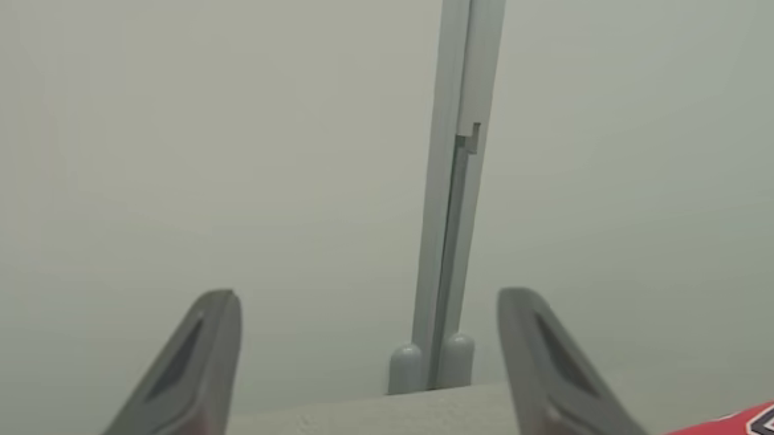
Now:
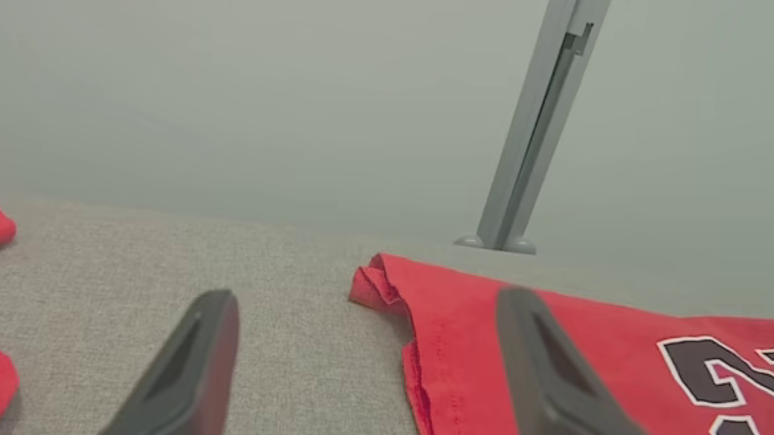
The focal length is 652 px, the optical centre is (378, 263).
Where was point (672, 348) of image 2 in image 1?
out of view
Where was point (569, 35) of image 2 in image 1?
[459, 136]
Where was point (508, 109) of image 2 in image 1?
[415, 222]
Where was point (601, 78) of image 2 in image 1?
[499, 175]
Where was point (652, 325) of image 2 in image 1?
out of view
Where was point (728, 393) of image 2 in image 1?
out of view
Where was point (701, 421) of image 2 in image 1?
out of view
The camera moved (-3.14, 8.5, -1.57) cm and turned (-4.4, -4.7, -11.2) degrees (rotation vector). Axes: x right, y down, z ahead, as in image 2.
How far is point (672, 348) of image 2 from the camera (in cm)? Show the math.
Match in image 1: out of view, so can't triangulate
Depth: about 33.3 cm
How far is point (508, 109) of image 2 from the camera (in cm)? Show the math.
Match in image 1: (415, 222)
Lens distortion: small
Without the rotation = (415, 222) rotated by (4.4, 4.7, 11.2) degrees = (482, 185)
Parallax in y = 185 - 109 = 76 px
Pixels from centre = 185 - 263 = -78 px
Depth = (focal length * move down - pixels from centre * move ahead) / parallax = (652 * 8.5 - (-78) * (-1.57)) / 76 = (5542 - 122.46) / 76 = 5419.54 / 76 = 71.3 cm
